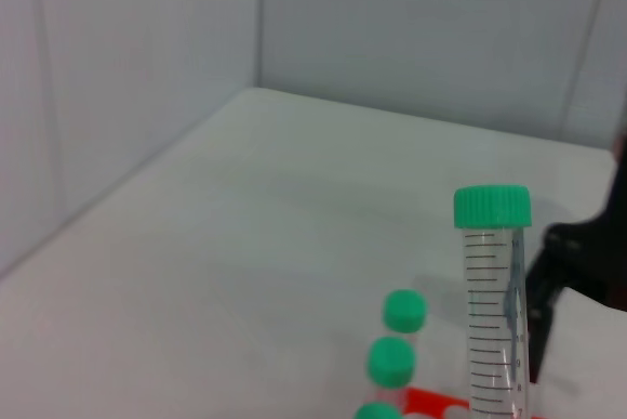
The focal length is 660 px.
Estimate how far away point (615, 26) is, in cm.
72.5
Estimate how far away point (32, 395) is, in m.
0.394
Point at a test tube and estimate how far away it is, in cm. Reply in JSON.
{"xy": [390, 367], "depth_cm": 27.8}
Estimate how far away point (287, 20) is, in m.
0.807
